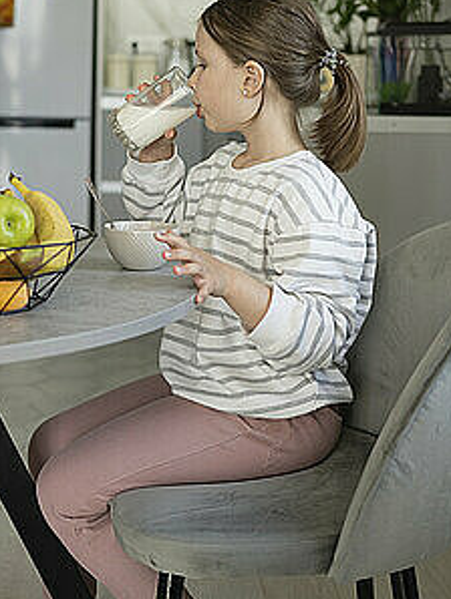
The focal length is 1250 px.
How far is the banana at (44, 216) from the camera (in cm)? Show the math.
Opposite edges: (14, 175), (48, 273)
True span ~ 12.6 cm
Apparent span = sqrt((48 - 14)**2 + (273 - 175)**2) = 104 px
Depth = focal length * true span / apparent span = 1250 * 12.6 / 104 = 151.4 cm
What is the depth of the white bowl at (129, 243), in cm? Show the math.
Opposite edges: (105, 246), (164, 247)
True span ~ 7.7 cm
Apparent span = sqrt((164 - 105)**2 + (247 - 246)**2) = 59 px
Depth = focal length * true span / apparent span = 1250 * 7.7 / 59 = 163.1 cm
